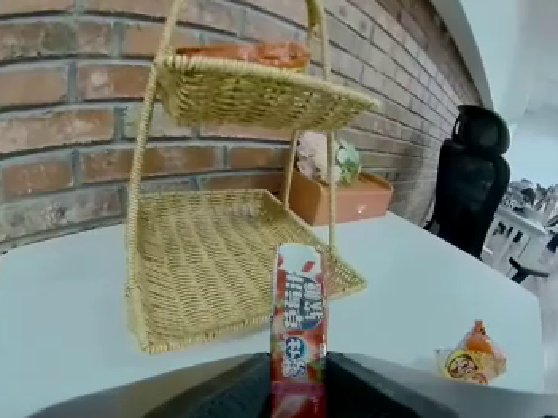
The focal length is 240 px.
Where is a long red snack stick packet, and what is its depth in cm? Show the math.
Pixel: (299, 334)
Edge pixels: (271, 338), (326, 338)
Apparent size = 326 - 271 = 55 px
Physical size ≈ 2.5 cm
Depth = focal length × physical size / apparent size = 240 × 2.5 / 55 = 10.9 cm
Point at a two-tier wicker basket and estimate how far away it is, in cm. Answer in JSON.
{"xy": [232, 255], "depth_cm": 30.4}
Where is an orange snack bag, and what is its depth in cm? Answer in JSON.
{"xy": [474, 356], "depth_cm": 18.5}
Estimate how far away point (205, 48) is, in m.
0.120
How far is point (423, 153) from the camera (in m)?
1.100
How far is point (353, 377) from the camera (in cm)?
8.0
